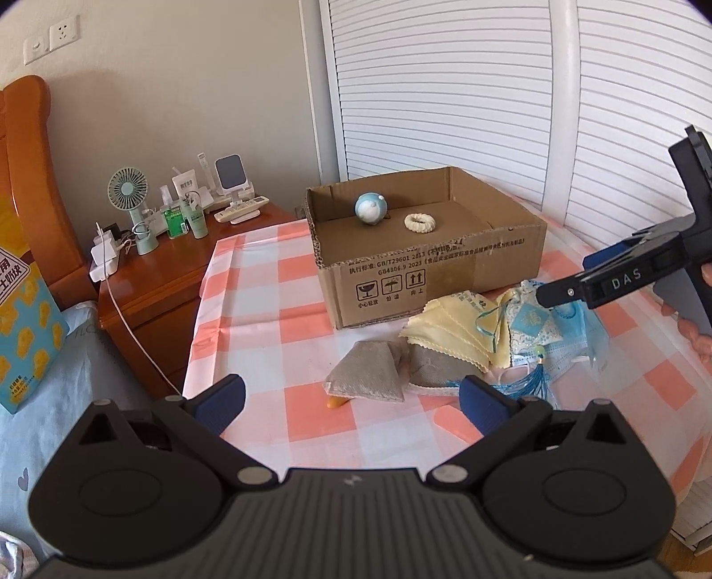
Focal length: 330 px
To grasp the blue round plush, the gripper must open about 4.7 centimetres.
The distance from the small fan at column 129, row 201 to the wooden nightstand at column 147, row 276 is 20.0 centimetres.
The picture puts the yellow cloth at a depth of 28.6 centimetres.
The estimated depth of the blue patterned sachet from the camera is 25.8 centimetres.
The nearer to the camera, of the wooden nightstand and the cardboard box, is the cardboard box.
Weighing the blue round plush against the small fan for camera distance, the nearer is the blue round plush.
